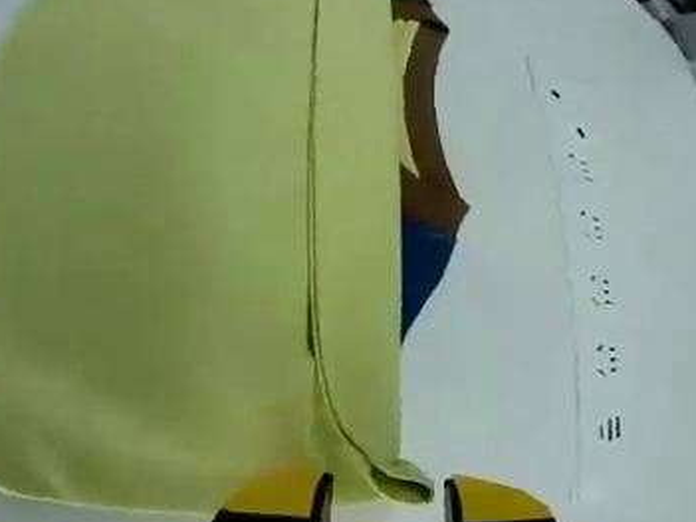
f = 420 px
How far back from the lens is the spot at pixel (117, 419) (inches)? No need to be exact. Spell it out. four inches
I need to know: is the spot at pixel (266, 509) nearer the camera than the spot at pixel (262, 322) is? yes
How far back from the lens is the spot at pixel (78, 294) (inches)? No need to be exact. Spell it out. four inches
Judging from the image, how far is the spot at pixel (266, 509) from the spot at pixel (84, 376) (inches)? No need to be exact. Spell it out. three inches
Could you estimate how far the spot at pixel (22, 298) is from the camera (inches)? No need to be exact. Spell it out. four inches
